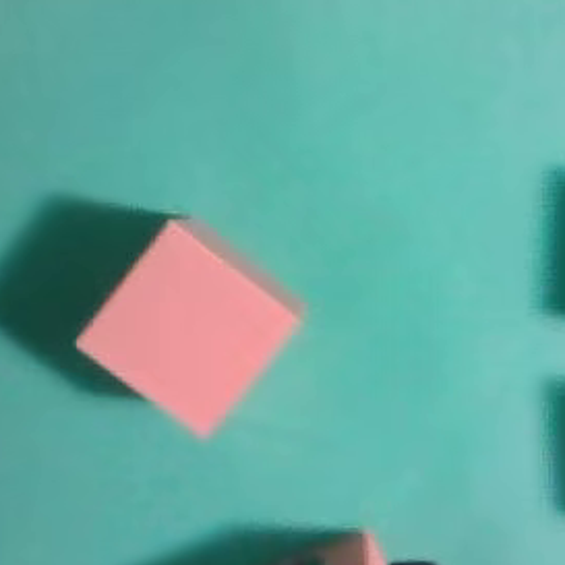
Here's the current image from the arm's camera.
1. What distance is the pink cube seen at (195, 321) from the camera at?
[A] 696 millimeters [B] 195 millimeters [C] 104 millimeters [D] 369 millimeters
B
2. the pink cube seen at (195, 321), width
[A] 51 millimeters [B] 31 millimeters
B
